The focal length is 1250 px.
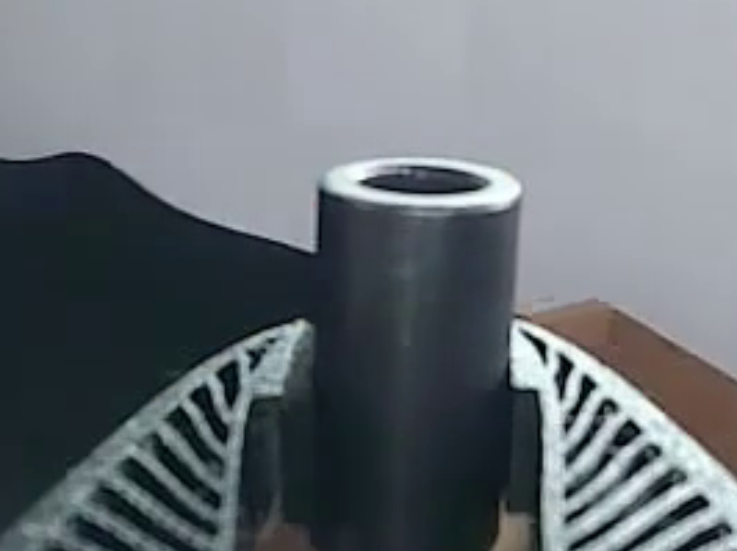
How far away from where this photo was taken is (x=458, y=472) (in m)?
0.126

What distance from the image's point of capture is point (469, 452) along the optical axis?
126 millimetres

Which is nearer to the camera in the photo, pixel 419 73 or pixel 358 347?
pixel 358 347

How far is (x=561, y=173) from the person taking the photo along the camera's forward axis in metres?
0.499

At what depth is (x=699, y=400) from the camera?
16.90 inches

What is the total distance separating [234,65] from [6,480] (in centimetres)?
20.1

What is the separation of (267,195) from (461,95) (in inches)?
4.03

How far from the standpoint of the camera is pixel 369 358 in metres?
0.124

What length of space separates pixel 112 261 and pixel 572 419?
1.471ft

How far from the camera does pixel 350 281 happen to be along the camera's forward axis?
0.406 ft

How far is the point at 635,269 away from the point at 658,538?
0.410 m

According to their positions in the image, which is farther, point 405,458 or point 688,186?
point 688,186

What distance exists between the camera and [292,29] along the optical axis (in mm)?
519

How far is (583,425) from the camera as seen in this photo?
0.390 feet

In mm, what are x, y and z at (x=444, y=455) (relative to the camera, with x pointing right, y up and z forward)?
(8, -18, 125)

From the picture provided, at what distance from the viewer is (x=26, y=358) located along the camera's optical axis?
0.476m

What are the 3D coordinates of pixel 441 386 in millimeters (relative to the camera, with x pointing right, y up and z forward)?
(7, -11, 124)

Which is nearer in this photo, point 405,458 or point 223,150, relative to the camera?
point 405,458

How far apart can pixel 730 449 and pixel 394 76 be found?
0.653 ft

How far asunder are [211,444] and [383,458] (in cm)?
1.7

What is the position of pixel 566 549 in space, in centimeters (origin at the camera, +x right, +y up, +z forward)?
(1.6, -2.2, 10.3)
